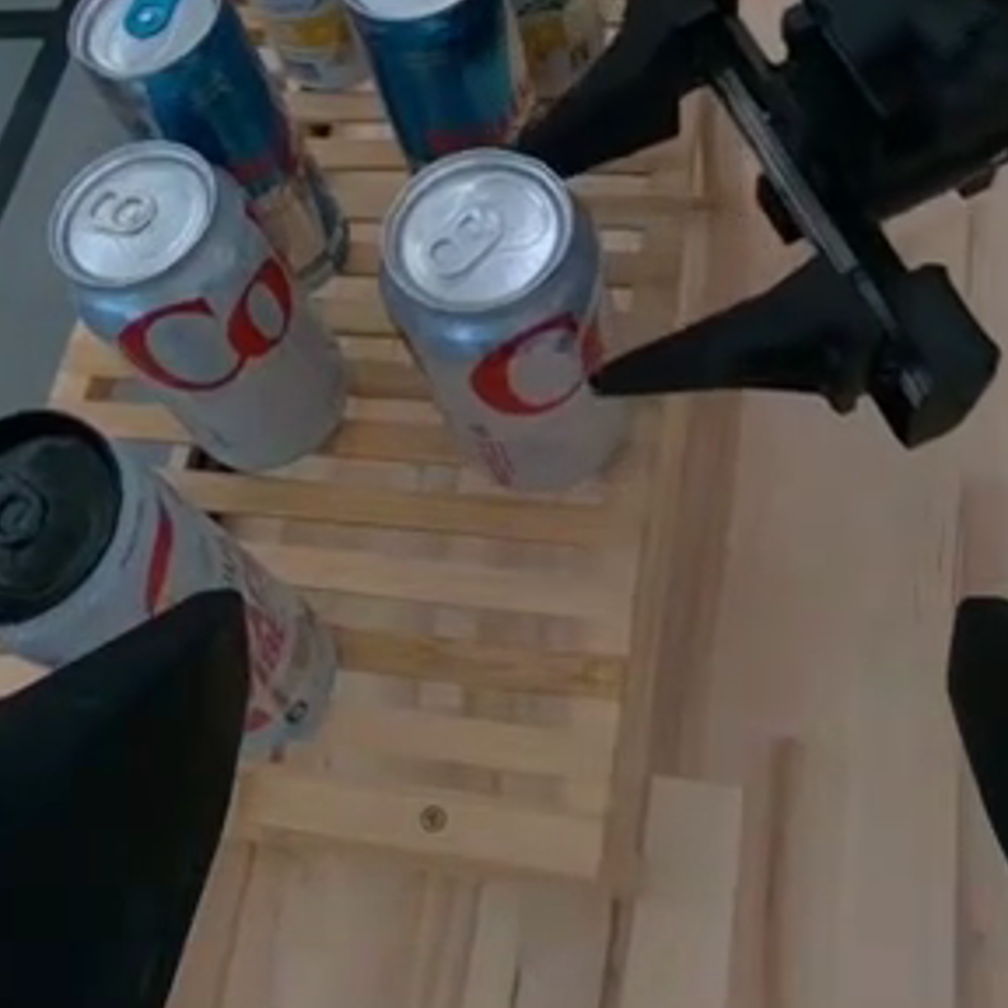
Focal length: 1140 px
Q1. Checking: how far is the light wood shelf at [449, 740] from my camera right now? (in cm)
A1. 37.9 centimetres

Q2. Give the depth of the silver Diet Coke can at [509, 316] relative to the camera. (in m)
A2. 0.305 metres

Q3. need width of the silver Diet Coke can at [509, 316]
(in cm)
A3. 5.6 centimetres

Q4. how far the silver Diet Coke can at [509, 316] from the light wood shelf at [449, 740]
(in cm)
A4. 15.3 centimetres

